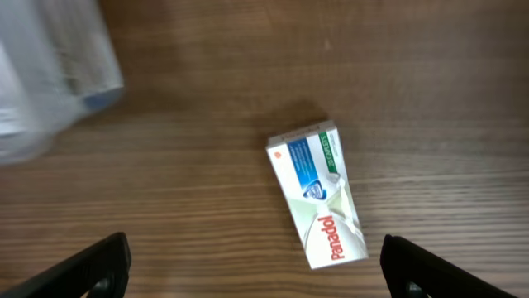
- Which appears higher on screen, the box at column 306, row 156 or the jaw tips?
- The box at column 306, row 156.
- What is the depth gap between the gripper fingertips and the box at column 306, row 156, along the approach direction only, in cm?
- Around 9.9 centimetres.
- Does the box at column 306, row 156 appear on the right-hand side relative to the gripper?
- Yes.
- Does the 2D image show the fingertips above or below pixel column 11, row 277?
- Above.
